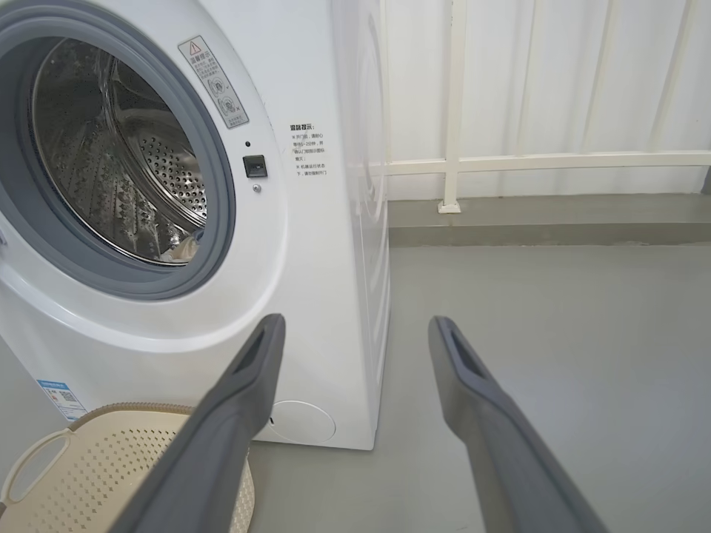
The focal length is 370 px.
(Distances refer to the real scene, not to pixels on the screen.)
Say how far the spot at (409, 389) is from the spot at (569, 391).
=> 27.5cm
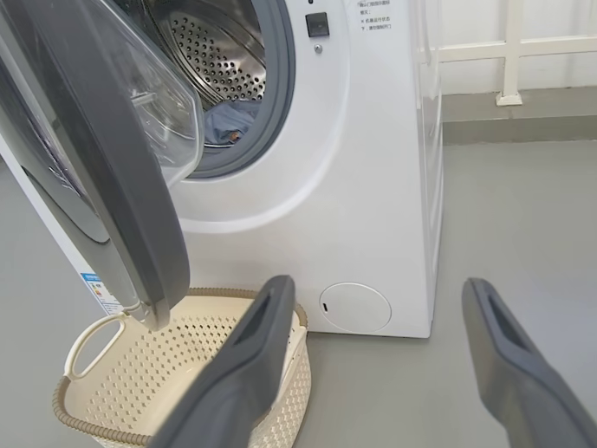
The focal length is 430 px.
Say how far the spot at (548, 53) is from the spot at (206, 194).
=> 96.2cm
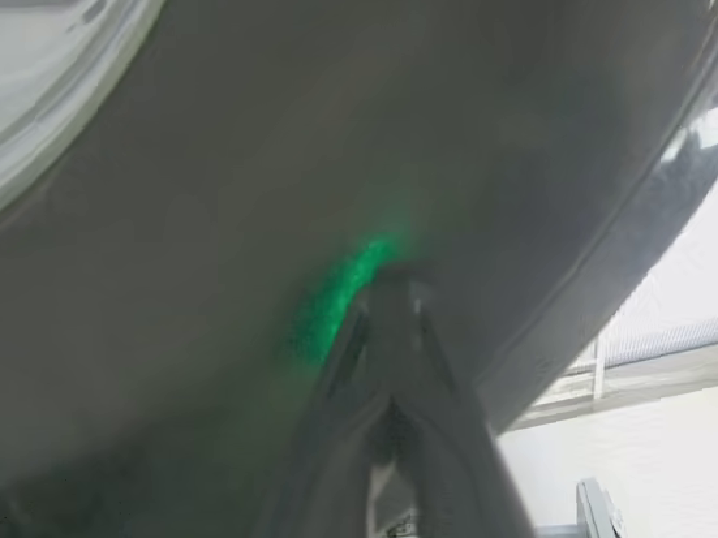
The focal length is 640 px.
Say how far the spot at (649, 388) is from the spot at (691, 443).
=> 19.3cm
